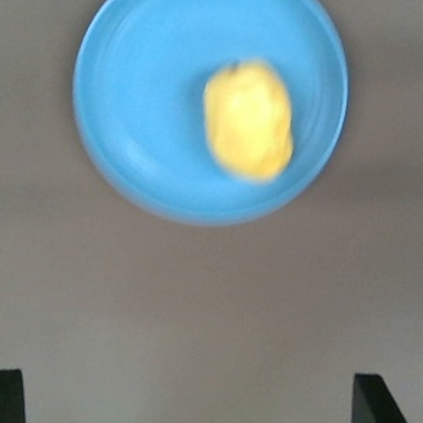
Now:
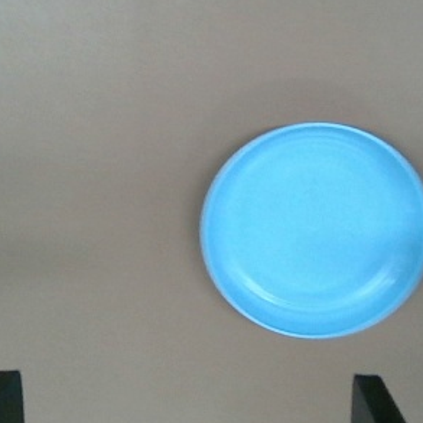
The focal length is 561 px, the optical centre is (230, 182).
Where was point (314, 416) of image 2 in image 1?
[217, 308]
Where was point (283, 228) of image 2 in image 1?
[175, 96]
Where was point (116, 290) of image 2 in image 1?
out of view
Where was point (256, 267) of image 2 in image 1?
[144, 143]
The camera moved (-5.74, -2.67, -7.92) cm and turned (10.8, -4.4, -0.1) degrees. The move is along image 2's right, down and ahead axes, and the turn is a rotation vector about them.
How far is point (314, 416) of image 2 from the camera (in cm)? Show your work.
In image 1: (217, 308)
Lens distortion: small
Corrected for the turn = (217, 308) rotated by (-10.8, 4.4, 0.1) degrees = (260, 426)
Disparity in x = 260 − 314 = -54 px
Pixels from centre = 260 − 230 = 30 px
Depth = (focal length × move right − pixels from centre × move ahead) ÷ disparity = (561 × (-5.74) − 30 × (-7.92)) ÷ (-54) = (-3220.14 − (-237.6)) ÷ (-54) = -2982.54 ÷ (-54) = 55.2 cm
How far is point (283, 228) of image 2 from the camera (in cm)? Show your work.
In image 1: (175, 96)
Lens distortion: small
Corrected for the turn = (175, 96) rotated by (-10.8, 4.4, 0.1) degrees = (219, 203)
Disparity in x = 219 − 283 = -64 px
Pixels from centre = 219 − 230 = -11 px
Depth = (focal length × move right − pixels from centre × move ahead) ÷ disparity = (561 × (-5.74) − (-11) × (-7.92)) ÷ (-64) = (-3220.14 − 87.12) ÷ (-64) = -3307.26 ÷ (-64) = 51.7 cm
